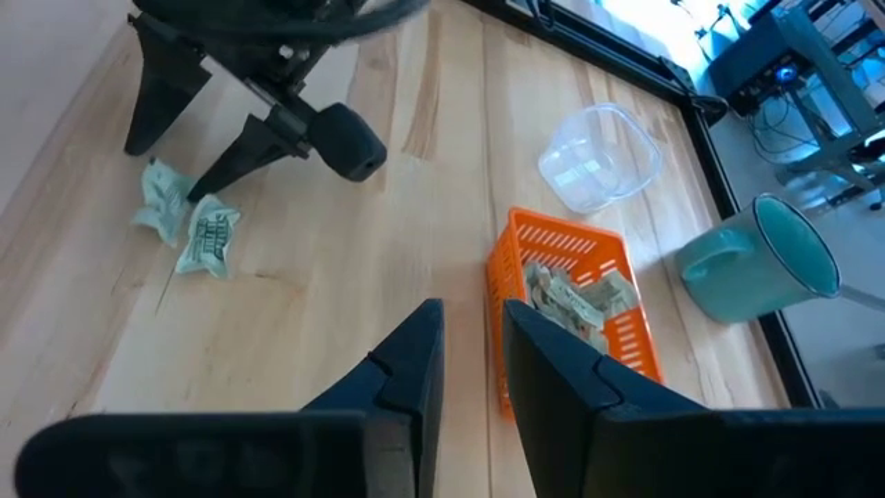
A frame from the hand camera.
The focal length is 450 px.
Input: How wide do my fingers need to spread to hold the green cup @ <757, 264>, in cm?
Output: 9.4 cm.
Input: What is the longest measurement of the green cup @ <757, 264>, in cm?
Output: 13.3 cm.
Input: What depth does the camera see the green cup @ <757, 264> at, in cm?
Output: 40.2 cm.
